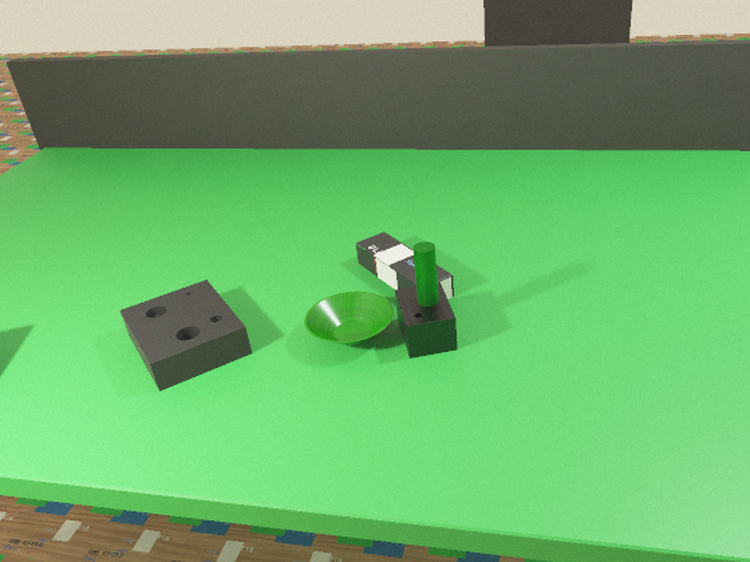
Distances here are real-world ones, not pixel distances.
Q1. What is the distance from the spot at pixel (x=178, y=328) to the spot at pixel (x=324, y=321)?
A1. 15 cm

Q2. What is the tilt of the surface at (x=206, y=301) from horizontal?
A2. 0 deg

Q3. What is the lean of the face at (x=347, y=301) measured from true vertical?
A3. 49 deg

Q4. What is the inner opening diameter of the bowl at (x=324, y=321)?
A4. 9 cm

